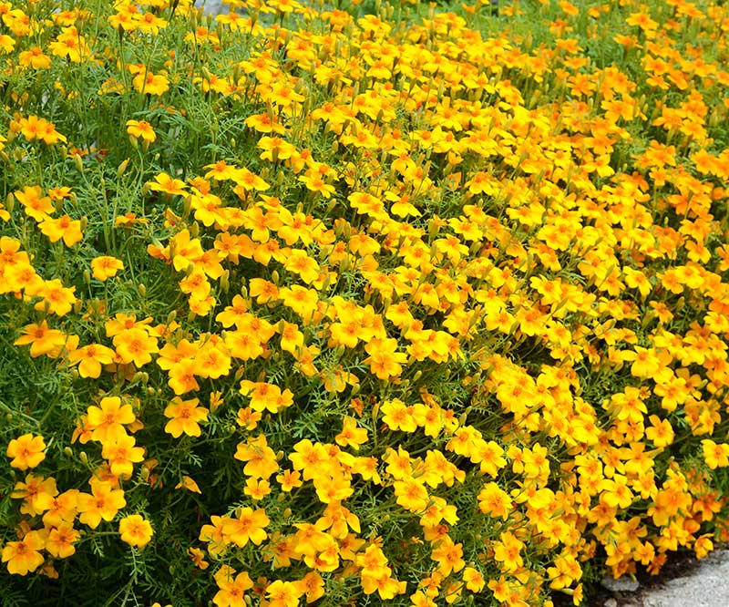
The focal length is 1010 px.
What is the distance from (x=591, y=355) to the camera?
10.4 ft

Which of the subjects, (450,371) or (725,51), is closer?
(450,371)

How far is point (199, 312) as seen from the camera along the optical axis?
2414mm

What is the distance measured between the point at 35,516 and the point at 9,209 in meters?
0.72

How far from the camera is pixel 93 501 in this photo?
2230mm

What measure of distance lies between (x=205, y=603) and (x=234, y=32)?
188 cm

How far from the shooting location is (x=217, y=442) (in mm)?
2516

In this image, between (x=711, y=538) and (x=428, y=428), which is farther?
(x=711, y=538)

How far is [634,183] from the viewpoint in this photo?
3670 mm

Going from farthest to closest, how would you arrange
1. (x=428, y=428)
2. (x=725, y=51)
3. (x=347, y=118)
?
(x=725, y=51) → (x=347, y=118) → (x=428, y=428)

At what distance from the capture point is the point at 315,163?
9.39 feet

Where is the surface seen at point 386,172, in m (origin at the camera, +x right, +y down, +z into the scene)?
(0.07, -0.40, 3.11)

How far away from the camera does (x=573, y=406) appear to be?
305cm

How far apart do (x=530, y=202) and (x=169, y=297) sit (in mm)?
1300

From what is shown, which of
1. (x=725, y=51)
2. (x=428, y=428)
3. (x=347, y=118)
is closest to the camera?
(x=428, y=428)

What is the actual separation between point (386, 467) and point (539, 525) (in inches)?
18.6

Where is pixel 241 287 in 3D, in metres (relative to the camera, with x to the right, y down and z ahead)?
(-0.32, -0.04, 2.62)

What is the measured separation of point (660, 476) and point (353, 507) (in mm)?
1192

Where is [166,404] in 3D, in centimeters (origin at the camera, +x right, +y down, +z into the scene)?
(-48, 24, 243)

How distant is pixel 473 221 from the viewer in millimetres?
3113

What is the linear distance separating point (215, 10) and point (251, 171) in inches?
121

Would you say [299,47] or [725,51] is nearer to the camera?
[299,47]

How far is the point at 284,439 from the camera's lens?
2559 mm
